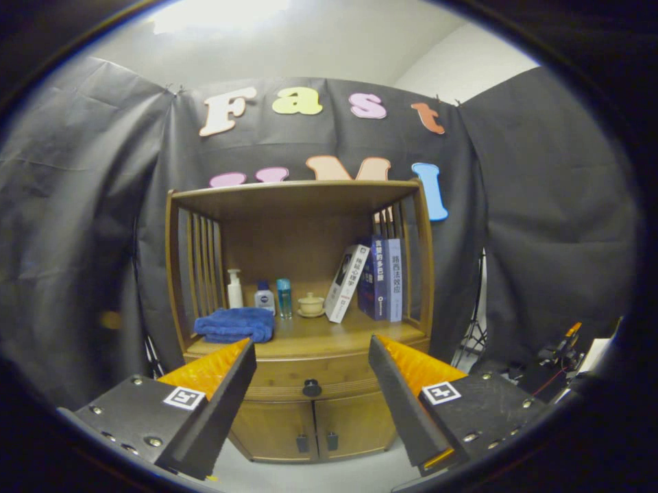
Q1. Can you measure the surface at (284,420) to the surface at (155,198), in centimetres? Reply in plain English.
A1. The segment joining the surface at (284,420) and the surface at (155,198) has a length of 96.4 centimetres.

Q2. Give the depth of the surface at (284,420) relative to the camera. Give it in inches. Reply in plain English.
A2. The camera sees the surface at (284,420) at a depth of 14.0 inches.

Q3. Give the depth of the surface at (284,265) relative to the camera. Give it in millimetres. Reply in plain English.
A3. The surface at (284,265) sits 754 millimetres from the camera.

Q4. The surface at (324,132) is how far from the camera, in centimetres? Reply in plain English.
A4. The distance from the camera to the surface at (324,132) is 90.0 centimetres.

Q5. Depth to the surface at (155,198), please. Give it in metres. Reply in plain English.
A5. The surface at (155,198) appears at a camera distance of 0.680 metres.

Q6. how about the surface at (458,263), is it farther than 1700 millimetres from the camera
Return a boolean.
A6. False

